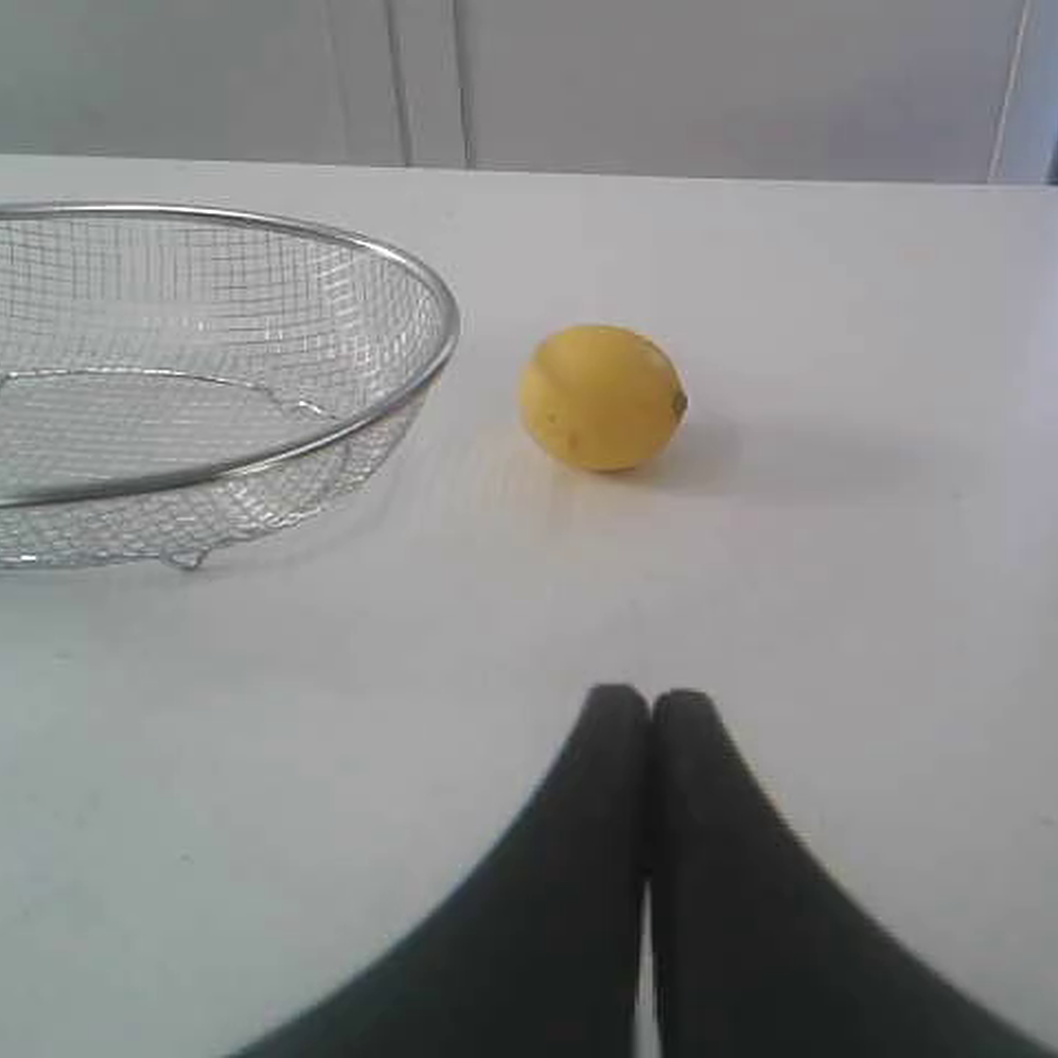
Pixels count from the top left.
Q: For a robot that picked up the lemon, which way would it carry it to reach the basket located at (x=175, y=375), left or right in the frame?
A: Left.
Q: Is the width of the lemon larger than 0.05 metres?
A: Yes.
